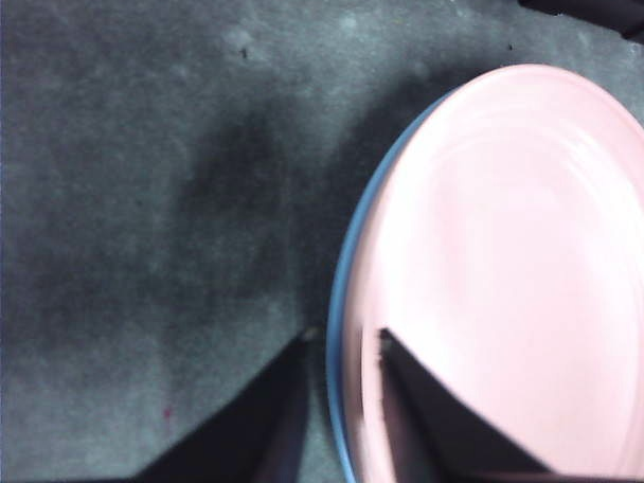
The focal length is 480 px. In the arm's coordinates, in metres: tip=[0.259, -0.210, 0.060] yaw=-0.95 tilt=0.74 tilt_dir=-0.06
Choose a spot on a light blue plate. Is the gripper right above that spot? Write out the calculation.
Light blue plate: pixel (335, 323)
Spot straight below the gripper: (350, 345)
Offset right in the image ≈ 0.000 m
Offset up in the image ≈ 0.006 m
Image right, in the arm's axes = (cos(yaw), sin(yaw)) = (cos(-0.95), sin(-0.95)) = (0.582, -0.813)
Image up, in the arm's axes = (-sin(yaw), cos(yaw)) = (0.813, 0.582)
Move = offset right × image right + offset up × image up = 0.000 × (0.582, -0.813) + 0.006 × (0.813, 0.582) = (0.005, 0.003) m
Target = tip + move = (0.259, -0.210) + (0.005, 0.003) = (0.264, -0.207) m
Distance to move = √(0.005² + 0.003²) = 0.006 m
Lined up (within 0.02 m)? 0.006 < 0.02, so yes
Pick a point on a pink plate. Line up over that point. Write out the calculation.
Pink plate: pixel (516, 255)
Spot straight below the gripper: (350, 345)
Offset right in the image ≈ 0.093 m
Offset up in the image ≈ 0.032 m
Image right, in the arm's axes = (cos(yaw), sin(yaw)) = (cos(-0.95), sin(-0.95)) = (0.582, -0.813)
Image up, in the arm's axes = (-sin(yaw), cos(yaw)) = (0.813, 0.582)
Move = offset right × image right + offset up × image up = 0.093 × (0.582, -0.813) + 0.032 × (0.813, 0.582) = (0.080, -0.057) m
Target = tip + move = (0.259, -0.210) + (0.080, -0.057) = (0.339, -0.267) m
Distance to move = √(0.080² + (-0.057)²) = 0.098 m
Lined up before the move (within 0.02 m)? 0.098 ≥ 0.02, so no
